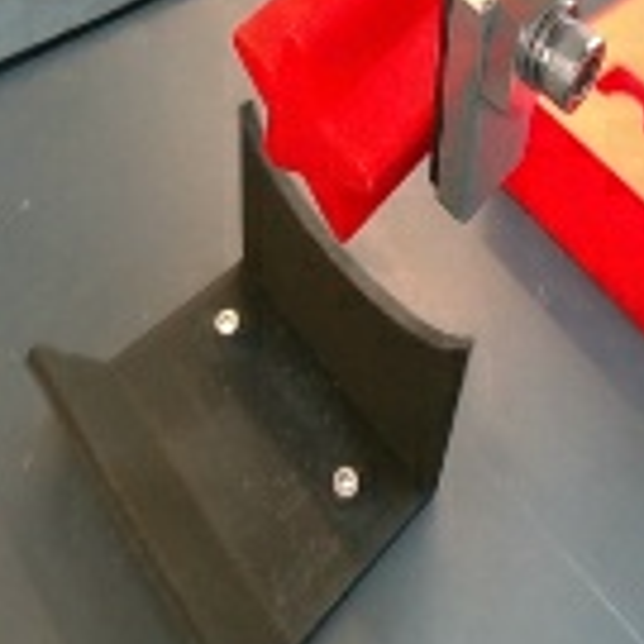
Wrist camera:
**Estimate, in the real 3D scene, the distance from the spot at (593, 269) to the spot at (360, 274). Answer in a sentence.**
The 3D distance between the spot at (593, 269) and the spot at (360, 274) comes to 14.4 cm.

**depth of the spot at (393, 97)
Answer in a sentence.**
The spot at (393, 97) appears at a camera distance of 13.8 cm.

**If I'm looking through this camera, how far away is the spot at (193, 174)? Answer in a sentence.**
The estimated depth of the spot at (193, 174) from the camera is 38.1 cm.

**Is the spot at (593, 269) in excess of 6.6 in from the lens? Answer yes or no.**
Yes

